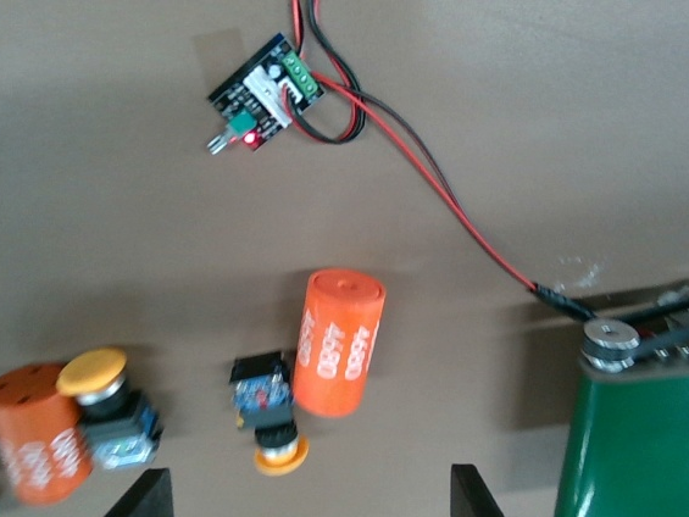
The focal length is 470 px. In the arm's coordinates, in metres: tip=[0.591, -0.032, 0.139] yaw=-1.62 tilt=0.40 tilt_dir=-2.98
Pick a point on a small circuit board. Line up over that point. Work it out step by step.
Small circuit board: at (261, 96)
Going straight down, the gripper lands at: (305, 309)
Offset right in the picture ≈ -0.014 m
Offset up in the picture ≈ 0.111 m
Picture right, in the arm's axes = (cos(yaw), sin(yaw)) = (cos(-1.62), sin(-1.62)) = (-0.049, -0.999)
Picture up, in the arm's axes = (-sin(yaw), cos(yaw)) = (0.999, -0.049)
Move = offset right * picture right + offset up * picture up = -0.014 * (-0.049, -0.999) + 0.111 * (0.999, -0.049) = (0.112, 0.009) m
Goal = tip + move = (0.591, -0.032) + (0.112, 0.009) = (0.703, -0.023) m
Length of the move = sqrt(0.112^2 + 0.009^2) = 0.112 m
Already lined up (within 0.02 m)? 0.112 >= 0.02, so no
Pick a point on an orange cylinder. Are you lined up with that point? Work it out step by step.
Orange cylinder: at (338, 343)
Going straight down, the gripper lands at: (305, 309)
Offset right in the picture ≈ 0.018 m
Offset up in the picture ≈ -0.016 m
Picture right, in the arm's axes = (cos(yaw), sin(yaw)) = (cos(-1.62), sin(-1.62)) = (-0.049, -0.999)
Picture up, in the arm's axes = (-sin(yaw), cos(yaw)) = (0.999, -0.049)
Move = offset right * picture right + offset up * picture up = 0.018 * (-0.049, -0.999) + (-0.016) * (0.999, -0.049) = (-0.017, -0.017) m
Goal = tip + move = (0.591, -0.032) + (-0.017, -0.017) = (0.574, -0.049) m
Length of the move = sqrt((-0.017)^2 + (-0.017)^2) = 0.024 m
Lined up (within 0.02 m)? 0.024 >= 0.02, so no
